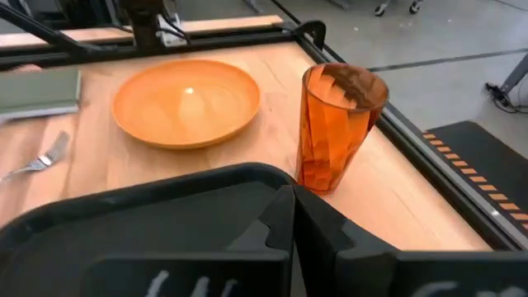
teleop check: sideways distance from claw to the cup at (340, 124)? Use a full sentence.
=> The sideways correction needed to align the end effector with the cup at (340, 124) is 6.2cm to the right.
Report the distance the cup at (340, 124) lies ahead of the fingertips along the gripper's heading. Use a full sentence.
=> The axial distance from the jaws to the cup at (340, 124) is 15.7cm.
